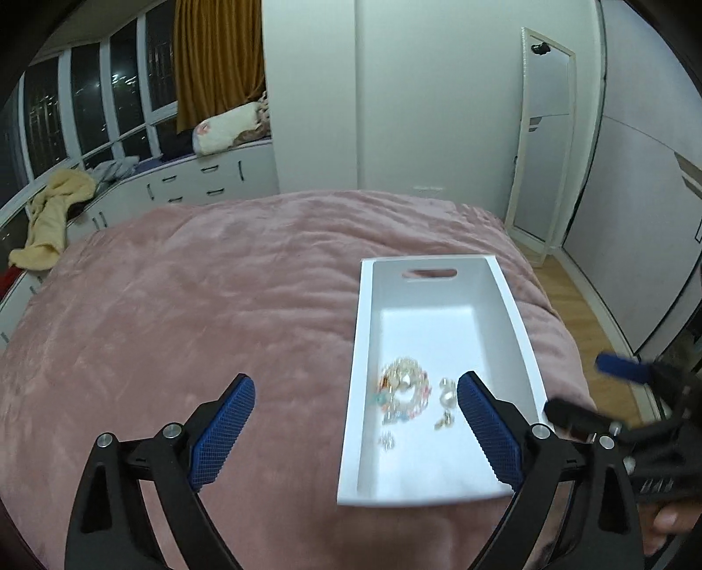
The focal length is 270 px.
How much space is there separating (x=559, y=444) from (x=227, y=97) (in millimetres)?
2310

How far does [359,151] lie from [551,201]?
115.9 cm

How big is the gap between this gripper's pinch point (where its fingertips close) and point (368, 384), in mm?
124

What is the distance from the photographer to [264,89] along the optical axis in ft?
4.198

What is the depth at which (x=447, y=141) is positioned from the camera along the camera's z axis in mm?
1085

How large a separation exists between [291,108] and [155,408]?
1.161 metres

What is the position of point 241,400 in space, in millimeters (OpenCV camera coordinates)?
(-45, 40, 98)

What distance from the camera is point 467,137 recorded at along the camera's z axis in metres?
1.054

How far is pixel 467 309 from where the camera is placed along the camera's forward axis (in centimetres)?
39.2

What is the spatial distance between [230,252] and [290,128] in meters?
0.787

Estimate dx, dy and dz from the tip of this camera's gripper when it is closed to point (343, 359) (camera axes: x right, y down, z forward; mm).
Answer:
(-13, 43, 226)

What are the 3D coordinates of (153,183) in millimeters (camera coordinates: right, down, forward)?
(-1412, -837, 1380)

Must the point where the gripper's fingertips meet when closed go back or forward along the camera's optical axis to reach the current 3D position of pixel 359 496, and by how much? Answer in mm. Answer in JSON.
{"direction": "forward", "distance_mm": 31}

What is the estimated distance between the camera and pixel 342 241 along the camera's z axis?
1.717ft

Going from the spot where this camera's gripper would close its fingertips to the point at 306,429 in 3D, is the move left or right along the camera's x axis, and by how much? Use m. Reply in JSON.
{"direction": "left", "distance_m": 0.055}

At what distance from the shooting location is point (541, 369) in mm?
290

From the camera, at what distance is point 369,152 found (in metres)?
1.142

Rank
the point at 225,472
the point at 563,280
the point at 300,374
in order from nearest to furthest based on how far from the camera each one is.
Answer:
the point at 225,472 < the point at 300,374 < the point at 563,280

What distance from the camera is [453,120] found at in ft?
3.286

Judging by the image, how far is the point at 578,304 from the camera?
3.800 ft

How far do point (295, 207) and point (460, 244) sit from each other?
0.409 metres

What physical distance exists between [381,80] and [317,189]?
2.013ft

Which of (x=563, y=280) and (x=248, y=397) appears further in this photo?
(x=563, y=280)

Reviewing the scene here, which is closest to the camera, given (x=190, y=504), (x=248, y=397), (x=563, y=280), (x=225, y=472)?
(x=190, y=504)

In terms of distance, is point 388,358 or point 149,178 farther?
point 149,178

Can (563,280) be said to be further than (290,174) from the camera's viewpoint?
Yes

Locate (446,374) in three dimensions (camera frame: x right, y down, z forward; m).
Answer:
(0.121, 0.094, 0.328)
